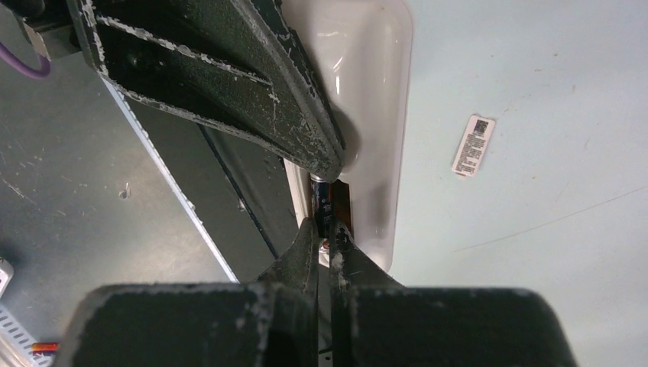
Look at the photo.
Which is further off, the point at (364, 116) or the point at (192, 309)?

the point at (364, 116)

depth from camera for the point at (98, 128)
(in centimeters)

34.8 cm

Please report the distance between the lens and the point at (284, 21). (in centimeters)

8.4 cm

Can you tell me whether the point at (487, 79) or the point at (161, 241) is closer to the camera?

the point at (487, 79)

Along the viewing direction, how far away is the point at (614, 111) (centimeters)?

29.1 cm

Between the point at (98, 128) and the point at (614, 111), what's the distance (centimeters)?

50.6 cm

